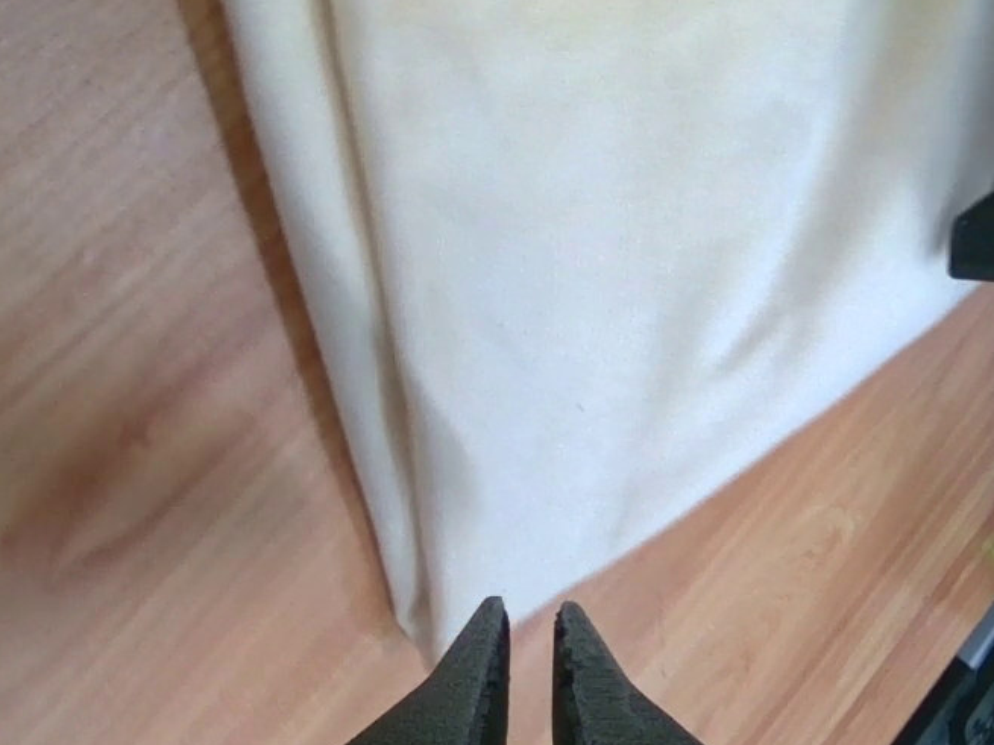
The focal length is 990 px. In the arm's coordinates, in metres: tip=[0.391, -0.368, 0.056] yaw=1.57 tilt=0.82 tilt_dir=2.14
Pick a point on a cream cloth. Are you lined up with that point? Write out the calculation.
Cream cloth: pixel (632, 146)
Spot straight below the gripper: (388, 529)
Error right in the image ≈ 0.055 m
Error up in the image ≈ 0.060 m
Image right, in the arm's axes = (cos(yaw), sin(yaw)) = (cos(1.57), sin(1.57)) = (0.001, 1.000)
Image up, in the arm's axes = (-sin(yaw), cos(yaw)) = (-1.000, 0.001)
Move = error right · image right + error up · image up = 0.055 · (0.001, 1.000) + 0.060 · (-1.000, 0.001) = (-0.060, 0.055) m
Goal = tip + move = (0.391, -0.368) + (-0.060, 0.055) = (0.331, -0.313) m
Distance to move = √((-0.060)² + 0.055²) = 0.081 m
Lined up (within 0.02 m)? 0.081 ≥ 0.02, so no
